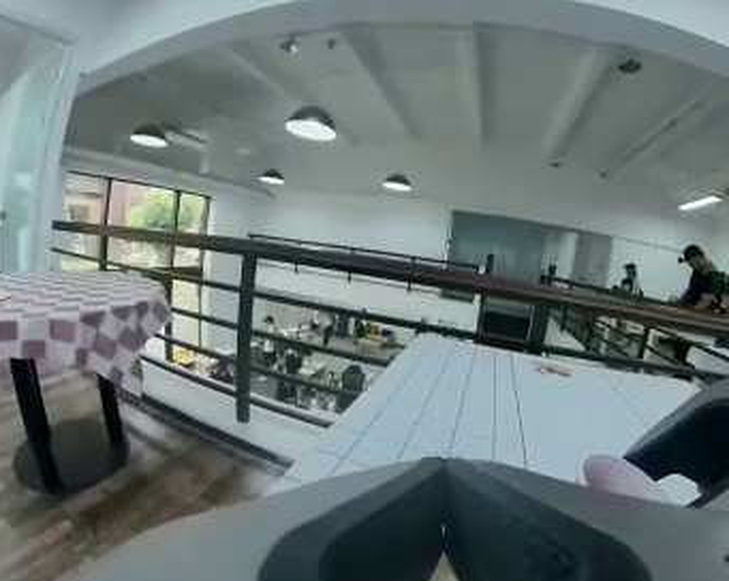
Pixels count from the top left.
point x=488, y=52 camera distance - 10.4 feet
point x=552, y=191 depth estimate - 18.9 feet
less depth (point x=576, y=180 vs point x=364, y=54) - point x=364, y=54
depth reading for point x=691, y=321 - 2.9 feet
